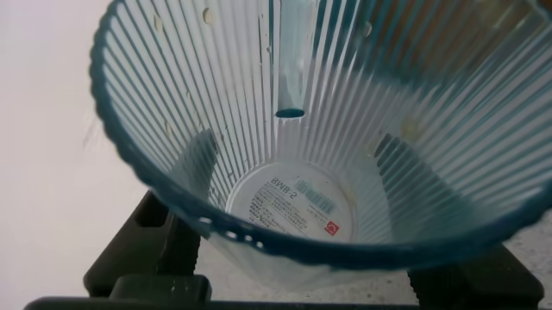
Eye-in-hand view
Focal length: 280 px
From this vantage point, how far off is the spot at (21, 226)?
I'd estimate 40.2 cm.

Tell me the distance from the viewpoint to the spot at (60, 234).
About 43.4 cm from the camera.

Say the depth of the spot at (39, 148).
Looks like 33.0 cm.

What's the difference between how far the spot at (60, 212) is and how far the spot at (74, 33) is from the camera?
I'd say 11.8 cm.

